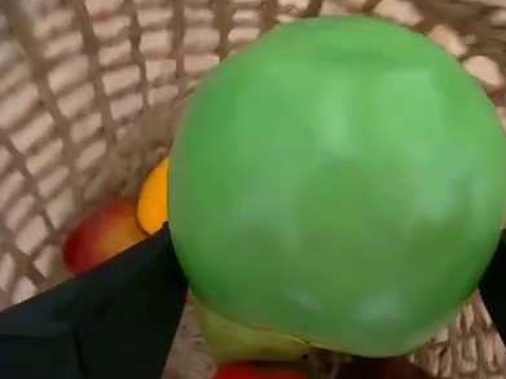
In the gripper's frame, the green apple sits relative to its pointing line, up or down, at 27mm up.
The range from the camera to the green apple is 73mm.
